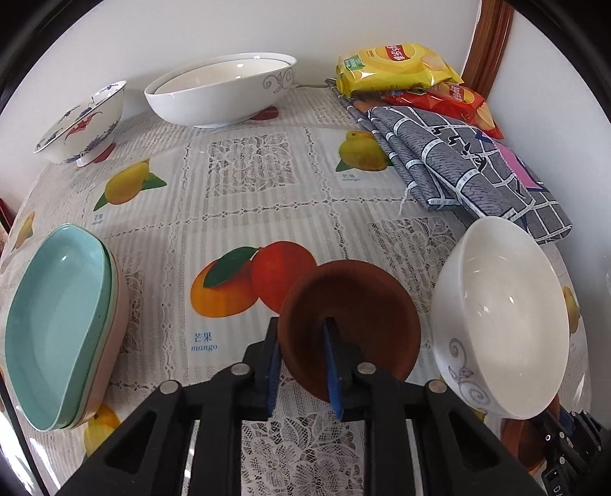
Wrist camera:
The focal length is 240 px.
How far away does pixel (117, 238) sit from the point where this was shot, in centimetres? 16 centimetres
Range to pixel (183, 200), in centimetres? 18 centimetres
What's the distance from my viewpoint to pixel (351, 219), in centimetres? 17 centimetres
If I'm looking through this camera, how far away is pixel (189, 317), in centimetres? 13 centimetres
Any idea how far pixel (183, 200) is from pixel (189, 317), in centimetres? 10 centimetres
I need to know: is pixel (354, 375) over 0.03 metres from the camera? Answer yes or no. yes
